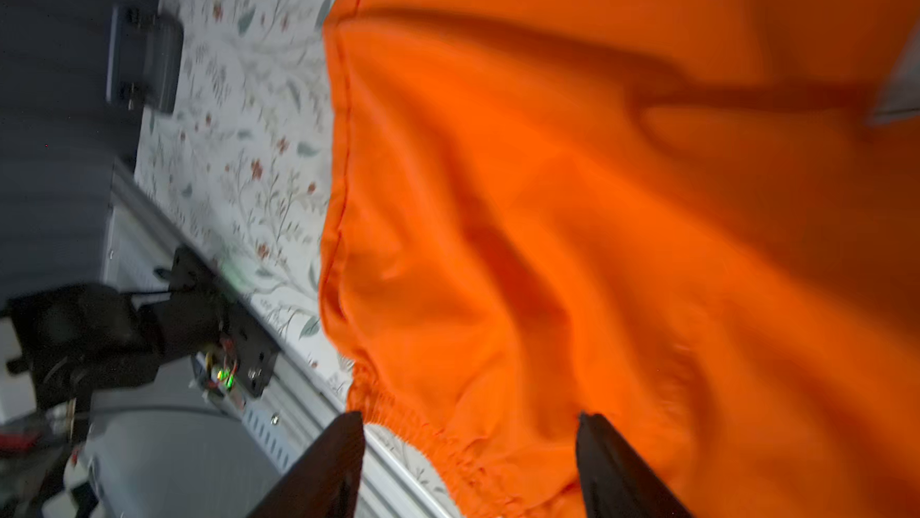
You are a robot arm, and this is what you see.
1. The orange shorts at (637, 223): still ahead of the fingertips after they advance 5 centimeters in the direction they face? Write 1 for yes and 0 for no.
1
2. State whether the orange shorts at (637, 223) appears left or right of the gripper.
Right for the orange shorts at (637, 223).
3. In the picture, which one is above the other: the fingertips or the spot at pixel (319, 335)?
In the picture, the spot at pixel (319, 335) is above the fingertips.
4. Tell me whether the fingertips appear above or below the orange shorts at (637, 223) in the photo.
The fingertips appear below the orange shorts at (637, 223) in the photo.
